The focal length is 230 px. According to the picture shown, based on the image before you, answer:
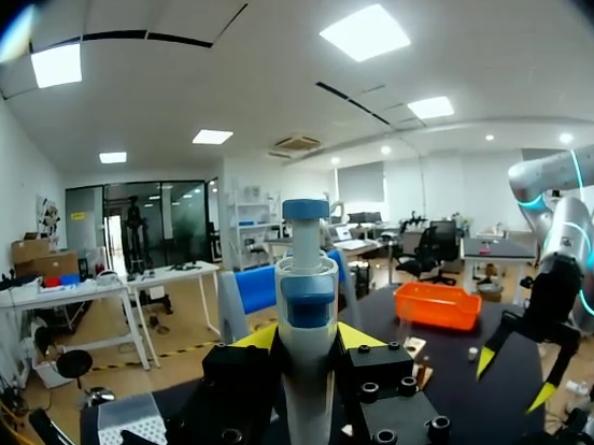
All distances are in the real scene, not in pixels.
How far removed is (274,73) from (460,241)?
3.579 m

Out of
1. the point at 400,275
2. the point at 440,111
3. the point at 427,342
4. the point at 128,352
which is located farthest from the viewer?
the point at 400,275

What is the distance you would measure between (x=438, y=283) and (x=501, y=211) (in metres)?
2.681

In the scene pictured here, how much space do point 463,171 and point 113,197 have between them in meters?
8.137

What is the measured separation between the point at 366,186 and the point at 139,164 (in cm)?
573.1

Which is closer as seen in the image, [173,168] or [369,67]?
[369,67]

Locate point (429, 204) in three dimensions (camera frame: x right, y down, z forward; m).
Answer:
(3.091, -0.467, 4.706)

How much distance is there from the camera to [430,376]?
13.56 inches

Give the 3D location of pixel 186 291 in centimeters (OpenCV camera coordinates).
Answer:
(-188.4, 114.0, 343.2)

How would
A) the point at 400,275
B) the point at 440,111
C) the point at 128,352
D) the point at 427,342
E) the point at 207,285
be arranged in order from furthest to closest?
the point at 207,285 → the point at 400,275 → the point at 440,111 → the point at 128,352 → the point at 427,342

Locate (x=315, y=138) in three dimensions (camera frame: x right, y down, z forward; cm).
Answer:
(34.9, -163.2, 419.1)

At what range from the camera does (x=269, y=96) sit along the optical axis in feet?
8.281

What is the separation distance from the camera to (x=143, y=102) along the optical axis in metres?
2.028

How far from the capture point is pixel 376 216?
18.236ft

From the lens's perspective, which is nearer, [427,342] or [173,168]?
[427,342]

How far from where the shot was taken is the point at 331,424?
273 mm

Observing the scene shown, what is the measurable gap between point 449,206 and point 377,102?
3.134 meters

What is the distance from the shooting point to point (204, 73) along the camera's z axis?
1.846m

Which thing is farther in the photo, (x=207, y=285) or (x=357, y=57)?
(x=207, y=285)

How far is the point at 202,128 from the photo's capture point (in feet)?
10.543

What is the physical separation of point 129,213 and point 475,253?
3.821 metres

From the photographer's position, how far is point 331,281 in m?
0.082

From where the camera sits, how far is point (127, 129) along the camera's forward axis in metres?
2.525
